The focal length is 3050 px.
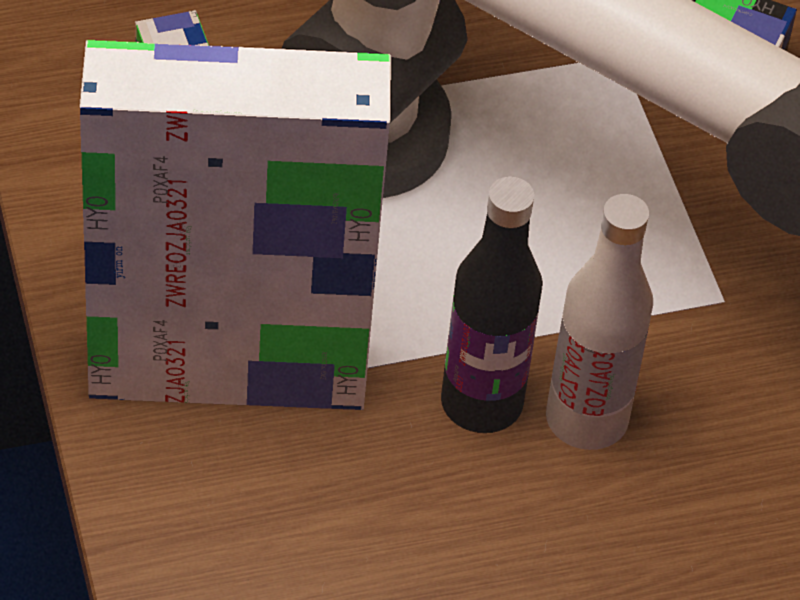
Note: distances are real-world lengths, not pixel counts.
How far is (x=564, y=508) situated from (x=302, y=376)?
20.6 centimetres

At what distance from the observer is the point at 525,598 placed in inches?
82.37

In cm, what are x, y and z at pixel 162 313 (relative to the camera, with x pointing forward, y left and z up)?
(209.1, 16.3, -0.9)

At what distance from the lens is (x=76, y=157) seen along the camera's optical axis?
230.9 centimetres

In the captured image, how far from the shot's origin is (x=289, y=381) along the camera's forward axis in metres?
2.152

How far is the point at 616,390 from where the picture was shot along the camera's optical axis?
211.9 cm

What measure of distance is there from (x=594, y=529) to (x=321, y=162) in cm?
35.3

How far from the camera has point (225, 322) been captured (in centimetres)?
209.9

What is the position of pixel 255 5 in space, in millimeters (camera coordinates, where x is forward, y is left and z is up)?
(2417, 115, 233)

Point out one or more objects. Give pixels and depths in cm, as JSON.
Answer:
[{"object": "box", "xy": [231, 222], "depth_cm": 201.3}]

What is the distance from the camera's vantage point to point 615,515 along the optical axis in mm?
2139

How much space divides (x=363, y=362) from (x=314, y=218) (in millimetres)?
161

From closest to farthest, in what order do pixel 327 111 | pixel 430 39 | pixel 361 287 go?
pixel 327 111 < pixel 361 287 < pixel 430 39

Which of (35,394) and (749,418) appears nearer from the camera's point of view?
(749,418)

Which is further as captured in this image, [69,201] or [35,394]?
[35,394]

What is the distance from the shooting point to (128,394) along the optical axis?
2.166 metres

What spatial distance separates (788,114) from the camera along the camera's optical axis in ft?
6.618

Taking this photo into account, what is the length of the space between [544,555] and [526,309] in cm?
17.7
